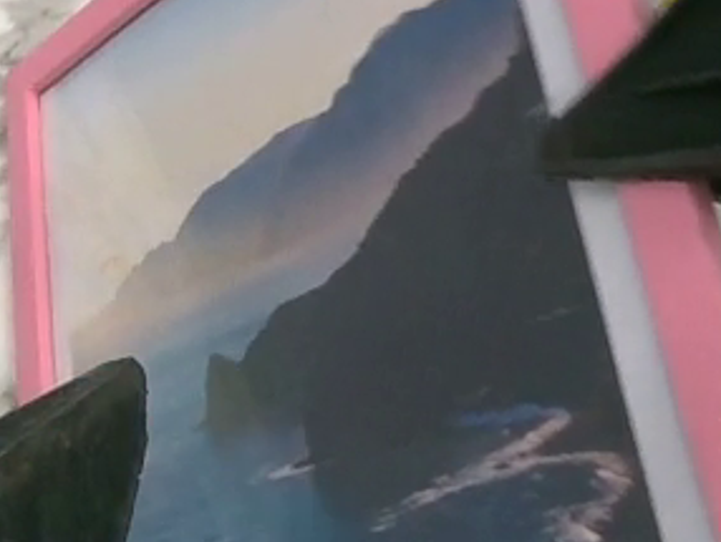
> Work out how far the spot at (177,311) is from the spot at (467,376). [cm] Format: JSON
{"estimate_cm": 15.0}
> How much farther from the viewer is the spot at (157,260) than the spot at (608,97) in cm? Format: JSON
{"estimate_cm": 15.4}
> what depth is the spot at (144,102) at
[cm] Format: JSON
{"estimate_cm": 45.8}
> Compute the depth of the spot at (177,311) in camera coordinates. [cm] Format: JSON
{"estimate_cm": 41.5}
> How far does the camera sit from the spot at (641,434) in cm? Format: JSON
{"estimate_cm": 27.0}
